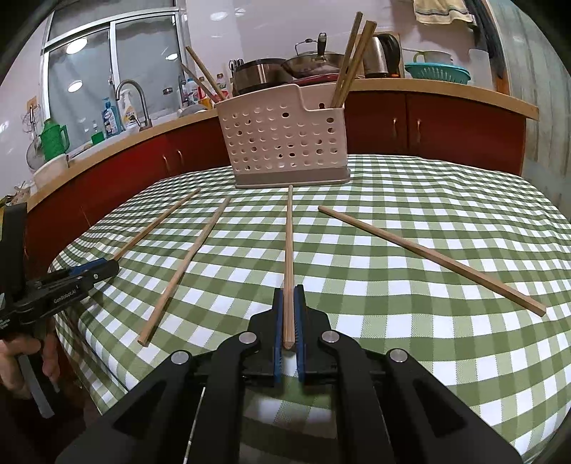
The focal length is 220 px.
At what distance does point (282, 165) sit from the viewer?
0.301 metres

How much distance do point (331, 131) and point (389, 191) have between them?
108mm

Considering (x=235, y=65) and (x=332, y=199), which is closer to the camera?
(x=332, y=199)

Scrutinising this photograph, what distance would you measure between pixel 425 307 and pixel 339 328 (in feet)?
0.183

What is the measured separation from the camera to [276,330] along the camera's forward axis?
0.088m

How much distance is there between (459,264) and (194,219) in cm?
29.9

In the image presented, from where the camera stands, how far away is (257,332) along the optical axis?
8.8 cm

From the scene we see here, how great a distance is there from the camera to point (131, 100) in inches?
34.57

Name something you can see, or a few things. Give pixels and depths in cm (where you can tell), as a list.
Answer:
- tap [144,107]: 84.9 cm
- teal colander [437,73]
- perforated utensil holder [282,142]: 27.8 cm
- green-and-white checked cloth [428,321]: 10.2 cm

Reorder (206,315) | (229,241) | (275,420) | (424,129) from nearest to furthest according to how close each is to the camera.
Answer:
(275,420), (206,315), (229,241), (424,129)

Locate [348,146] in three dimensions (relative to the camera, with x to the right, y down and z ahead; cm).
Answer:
(20.4, -31.3, 65.8)

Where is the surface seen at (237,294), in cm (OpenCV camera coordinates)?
(-3.5, 3.8, 15.0)

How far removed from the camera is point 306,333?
8.5 centimetres

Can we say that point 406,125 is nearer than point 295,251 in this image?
No

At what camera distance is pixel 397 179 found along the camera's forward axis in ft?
0.920

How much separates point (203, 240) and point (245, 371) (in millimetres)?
175

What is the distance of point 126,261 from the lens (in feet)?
0.713

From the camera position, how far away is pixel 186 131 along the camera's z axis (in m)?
0.722
